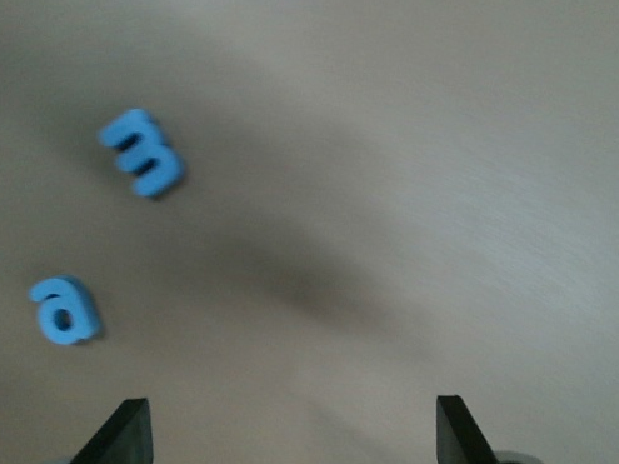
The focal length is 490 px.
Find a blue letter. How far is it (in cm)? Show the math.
Position in the image: (146, 156)
Opposite edges: (117, 117), (167, 188)
Size in pixels = √((167 − 117)² + (188 − 117)²) = 87 px
True size ≈ 3.9 cm
Distance from the camera = focal length × true size ÷ size in pixels = 490 × 3.9 ÷ 87 = 22.0 cm
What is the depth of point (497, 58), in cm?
21.6
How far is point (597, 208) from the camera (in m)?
0.221
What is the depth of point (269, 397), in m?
0.237
